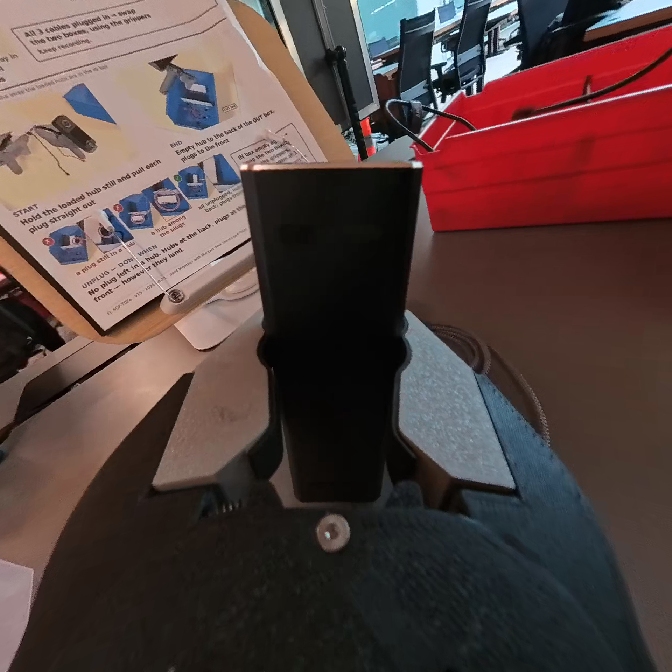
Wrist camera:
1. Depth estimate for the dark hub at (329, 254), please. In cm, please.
8.7 cm.
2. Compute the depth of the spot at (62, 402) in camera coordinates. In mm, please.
359 mm.
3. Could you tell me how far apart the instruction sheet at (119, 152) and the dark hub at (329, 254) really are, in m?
0.278 m.
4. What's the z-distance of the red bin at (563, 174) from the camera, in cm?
25.2 cm.
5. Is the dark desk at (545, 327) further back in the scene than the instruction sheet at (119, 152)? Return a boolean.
False
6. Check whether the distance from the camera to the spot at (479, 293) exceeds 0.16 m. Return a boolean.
True
